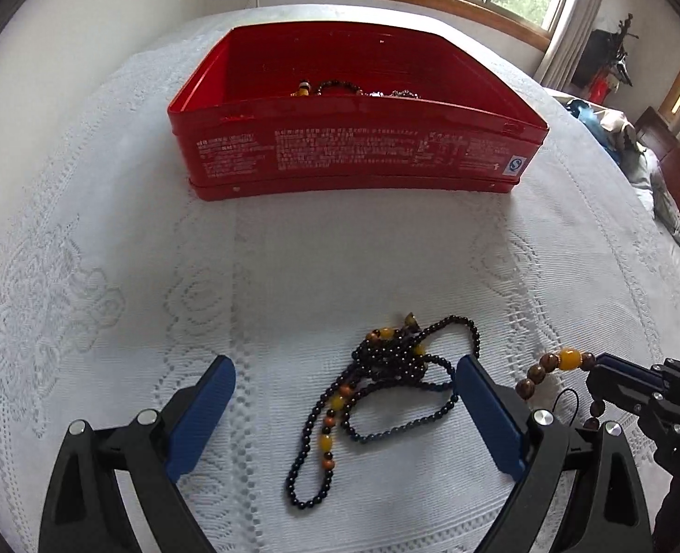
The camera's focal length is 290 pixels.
Question: Check: the spot at pixel [406, 475] nearer than 6 cm to camera?
Answer: No

Question: Looking at this photo, would you say the spot at pixel [229, 338] is nearer to the camera than the spot at pixel [493, 165]?
Answer: Yes

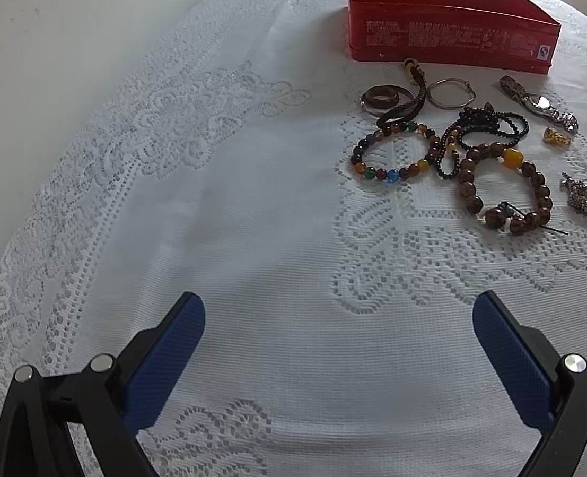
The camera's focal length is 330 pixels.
Question: Check: the spot at pixel [192, 337] nearer than 20 cm to camera?
Answer: Yes

Question: Looking at this photo, would you say the spot at pixel [187, 213] is nearer to the camera than the spot at pixel [273, 376]?
Answer: No

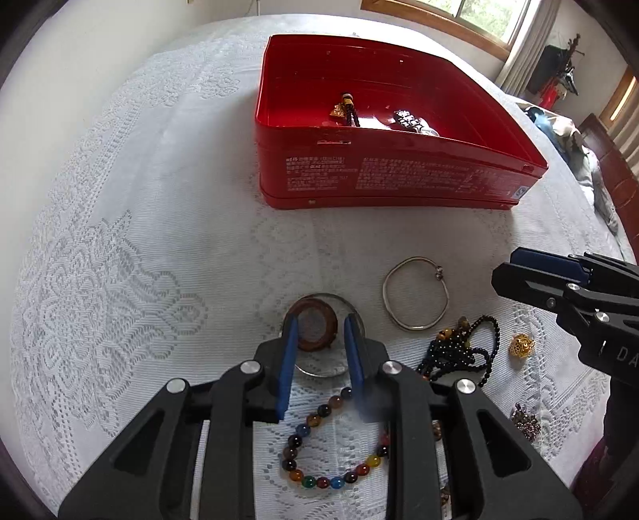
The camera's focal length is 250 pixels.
Question: Check: the spot at pixel [270, 453] nearer than 23 cm to camera?
Answer: Yes

Question: Looking at this photo, would you say the spot at pixel [505, 351] is nearer to the camera than the spot at pixel [341, 132]?
Answer: No

